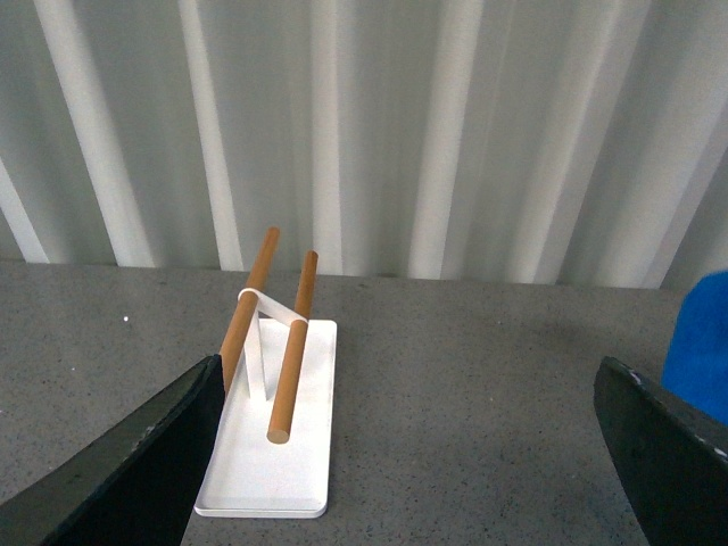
Input: Camera-to-point at (x=110, y=124) range?
A. 36.7 centimetres B. 55.3 centimetres C. 24.3 centimetres
Output: B
Input: Guess how far the point at (x=207, y=386) is from the lens.
A. 4.1 centimetres B. 9.0 centimetres
Output: B
Input: Estimate the distance from the camera to the point at (x=344, y=223).
A. 131.5 centimetres B. 91.1 centimetres C. 43.7 centimetres D. 63.1 centimetres
Output: D
Input: Depth estimate for the point at (x=642, y=454), please.
A. 42.3 centimetres B. 8.4 centimetres C. 14.4 centimetres D. 24.7 centimetres
Output: B
Input: How far away from the viewer does the point at (x=412, y=54) sit?
A. 25.2 centimetres B. 53.8 centimetres
Output: B
Input: the depth at the point at (x=74, y=259)?
A. 69.6 centimetres B. 16.7 centimetres C. 34.1 centimetres D. 8.2 centimetres
Output: A
Input: Are the camera and the point at (x=540, y=245) more than 100 centimetres apart?
A. No B. Yes
Output: A
